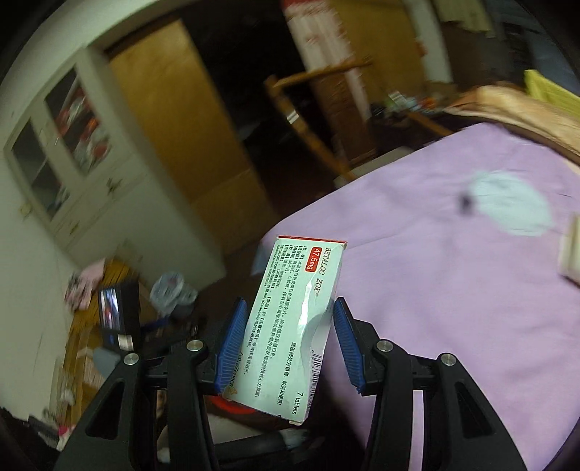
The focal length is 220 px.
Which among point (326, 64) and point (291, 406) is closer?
point (291, 406)

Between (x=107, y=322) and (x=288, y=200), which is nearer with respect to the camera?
(x=107, y=322)

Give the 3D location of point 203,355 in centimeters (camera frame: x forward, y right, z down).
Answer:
(7.2, -3.3, 4.0)

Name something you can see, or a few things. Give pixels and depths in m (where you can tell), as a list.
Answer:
- purple-covered bed (452, 283): 0.176 m
- pale green medicine box (293, 319): 0.112 m
- white paper cup (570, 249)
- pillow (525, 108)

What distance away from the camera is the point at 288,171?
103.41 inches

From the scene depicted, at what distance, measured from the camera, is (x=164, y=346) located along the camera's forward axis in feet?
0.671

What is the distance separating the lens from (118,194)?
91.4 cm

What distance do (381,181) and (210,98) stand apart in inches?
55.25

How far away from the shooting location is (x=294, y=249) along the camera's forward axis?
131 millimetres

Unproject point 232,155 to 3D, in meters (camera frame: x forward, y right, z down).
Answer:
(1.443, -0.413, -0.649)

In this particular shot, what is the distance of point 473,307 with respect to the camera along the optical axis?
151 mm

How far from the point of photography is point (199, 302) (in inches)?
54.59

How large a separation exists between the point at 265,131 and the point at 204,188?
2.426 meters

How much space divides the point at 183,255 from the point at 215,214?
0.458 meters

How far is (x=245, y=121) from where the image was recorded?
10.641 feet

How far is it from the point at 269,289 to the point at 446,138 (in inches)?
19.09

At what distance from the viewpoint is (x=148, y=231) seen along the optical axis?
110.4 centimetres

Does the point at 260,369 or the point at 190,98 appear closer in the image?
the point at 260,369
